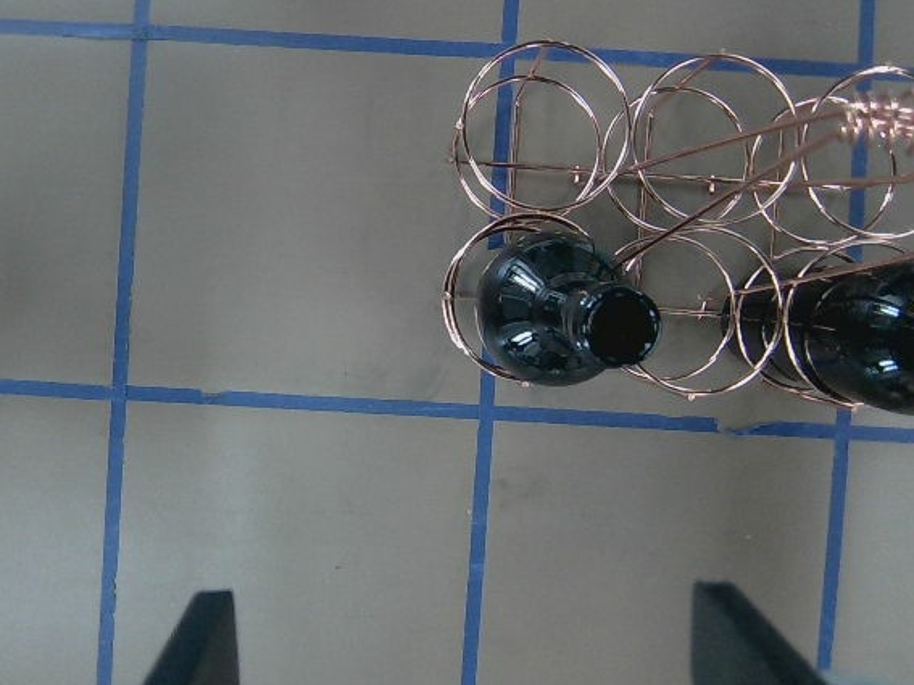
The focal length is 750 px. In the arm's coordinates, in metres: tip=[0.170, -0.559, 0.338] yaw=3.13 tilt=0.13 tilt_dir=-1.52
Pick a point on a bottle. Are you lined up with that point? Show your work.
Bottle: at (563, 319)
Where the gripper would land: (428, 432)
Offset right in the picture ≈ 0.044 m
Offset up in the picture ≈ 0.064 m
Picture right, in the arm's axes = (cos(yaw), sin(yaw)) = (cos(3.13), sin(3.13)) = (-1.000, 0.012)
Picture up, in the arm's axes = (-sin(yaw), cos(yaw)) = (-0.012, -1.000)
Move = offset right * picture right + offset up * picture up = 0.044 * (-1.000, 0.012) + 0.064 * (-0.012, -1.000) = (-0.045, -0.063) m
Goal = tip + move = (0.170, -0.559) + (-0.045, -0.063) = (0.125, -0.622) m
Distance to move = sqrt((-0.045)^2 + (-0.063)^2) = 0.077 m
Lined up (within 0.02 m)? 0.077 >= 0.02, so no
